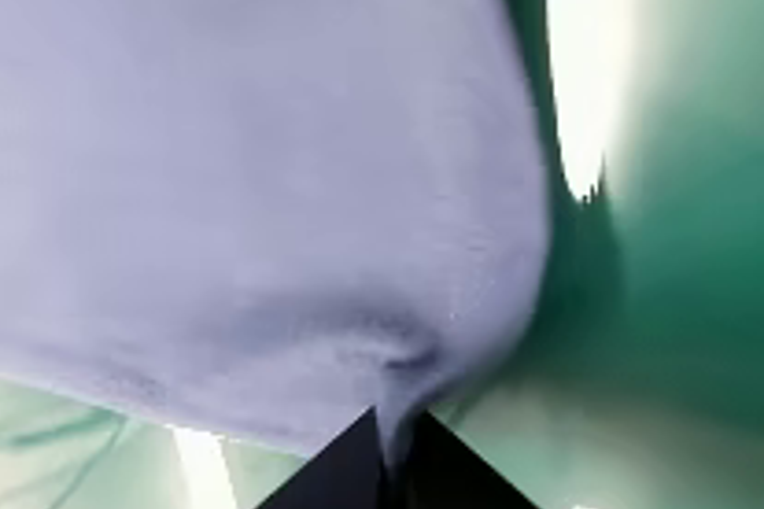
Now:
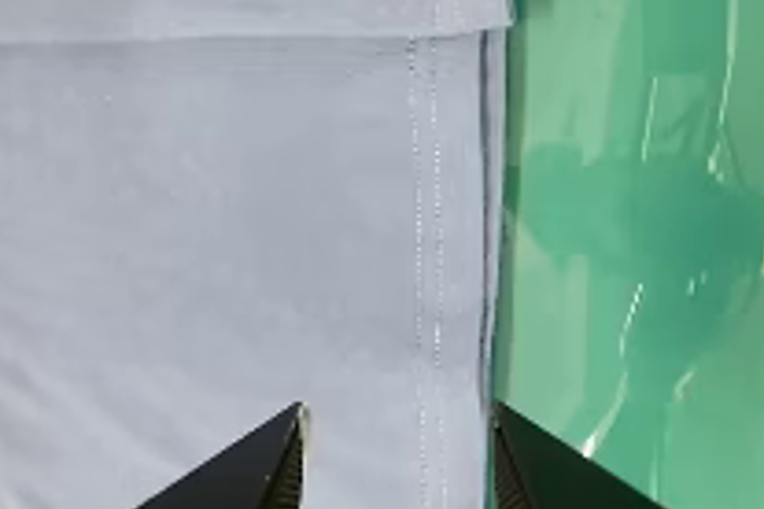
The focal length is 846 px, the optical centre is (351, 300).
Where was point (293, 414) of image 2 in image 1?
on the gripper
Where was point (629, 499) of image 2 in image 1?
on the gripper
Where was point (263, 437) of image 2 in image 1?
on the gripper
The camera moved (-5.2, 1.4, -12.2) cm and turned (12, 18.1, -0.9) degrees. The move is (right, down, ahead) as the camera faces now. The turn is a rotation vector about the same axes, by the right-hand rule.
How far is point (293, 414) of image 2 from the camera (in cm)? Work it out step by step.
Match in image 1: it moves with the camera, so can't triangulate
Estimated depth ≈ 16.0 cm
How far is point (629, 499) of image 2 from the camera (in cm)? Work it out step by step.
Match in image 1: it moves with the camera, so can't triangulate
Estimated depth ≈ 12.5 cm
